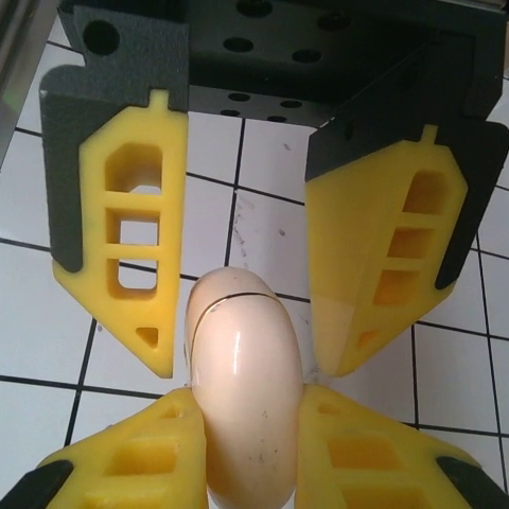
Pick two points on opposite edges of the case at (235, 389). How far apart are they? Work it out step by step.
Real size ≈ 2.2 cm
Edge pixels: (194, 396), (303, 380)
Size in pixels = √((303 - 194)² + (396 - 380)²) = 110 px
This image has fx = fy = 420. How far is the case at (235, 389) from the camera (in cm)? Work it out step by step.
Depth = focal length × real size / size in pixels = 420 × 2.2 / 110 = 8.4 cm
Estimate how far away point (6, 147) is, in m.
0.346
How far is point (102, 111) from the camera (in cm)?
7.4
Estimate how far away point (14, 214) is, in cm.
33.1
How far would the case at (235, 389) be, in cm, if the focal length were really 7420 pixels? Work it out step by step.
Depth = focal length × real size / size in pixels = 7420 × 2.2 / 110 = 148.4 cm
